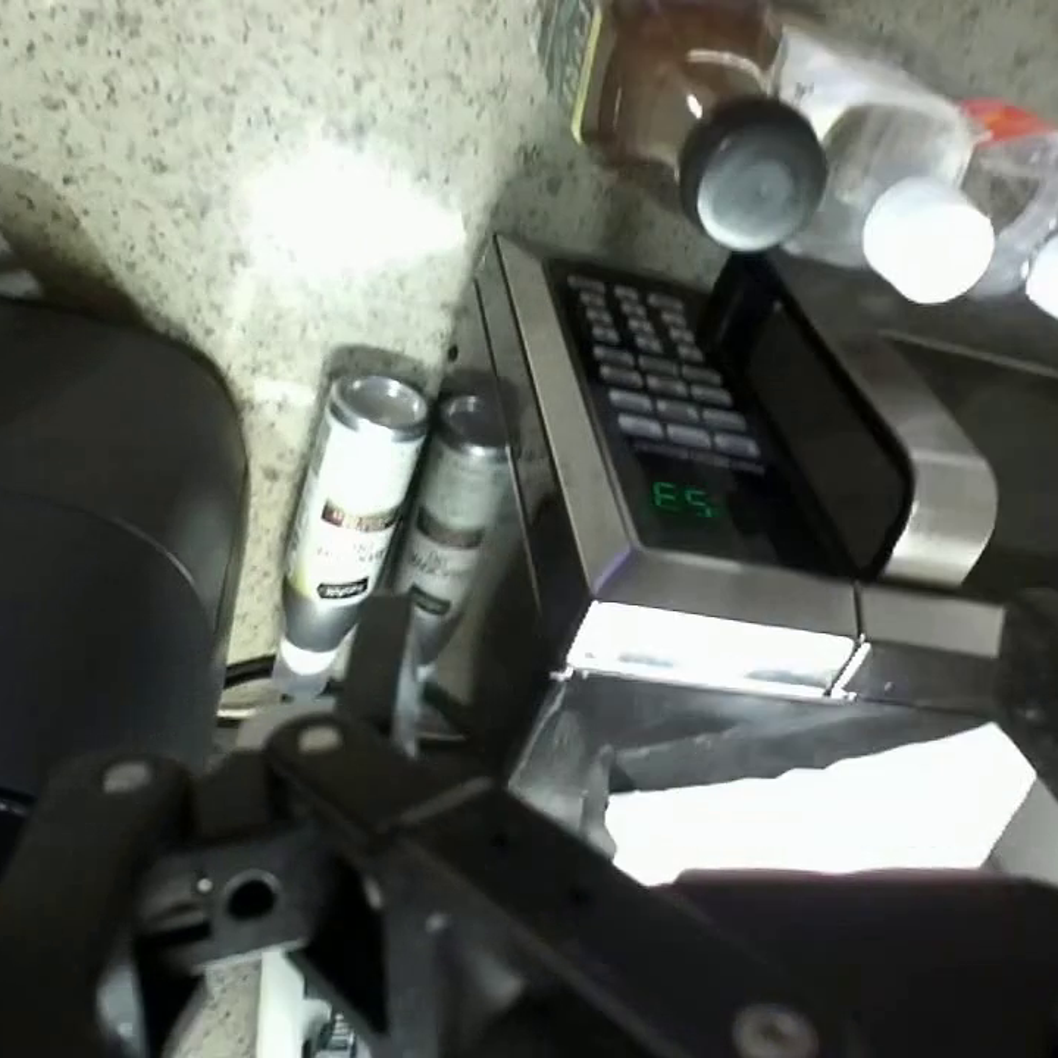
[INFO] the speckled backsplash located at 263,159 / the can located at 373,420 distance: 132 millimetres
